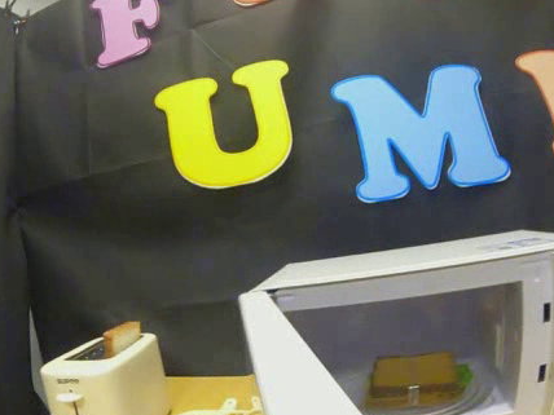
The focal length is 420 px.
(1) Given 740 mm, is the white microwave near [508, 268] nearer the camera than that?
Solution: yes
(2) Find the real distance, not the image one, between the white microwave near [508, 268] and the point at [70, 148]. Report lengths in mm. Tell me briefly.
Solution: That's roughly 1018 mm.
(3) Measure the point at [47, 31] to the white toaster near [104, 394], straight line. Report lengths in mm. Tell me briefly.
Solution: Straight line: 1218 mm.
(4) Would the white toaster near [104, 394] be farther from the viewpoint than the point at [139, 106]?
Solution: no
(5) How far off is the point at [73, 242] from whoever took this picture in mm? Tell me briefly.
Solution: About 973 mm from the camera.
(6) What's the camera's distance to the point at [53, 233] in mm? Tell me briefly.
Solution: I'd say 977 mm.
(7) is the point at [70, 148] closer than 2000 mm to the camera
Solution: yes
